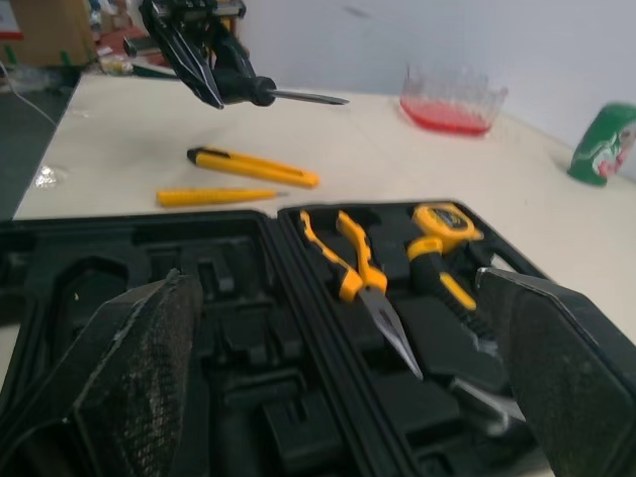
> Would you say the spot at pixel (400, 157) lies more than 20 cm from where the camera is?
Yes
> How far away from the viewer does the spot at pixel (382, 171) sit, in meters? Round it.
Around 0.49 m
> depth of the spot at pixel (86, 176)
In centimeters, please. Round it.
Around 38 cm
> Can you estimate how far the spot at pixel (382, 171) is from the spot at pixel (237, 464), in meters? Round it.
Around 0.39 m
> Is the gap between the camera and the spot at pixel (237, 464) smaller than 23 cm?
Yes
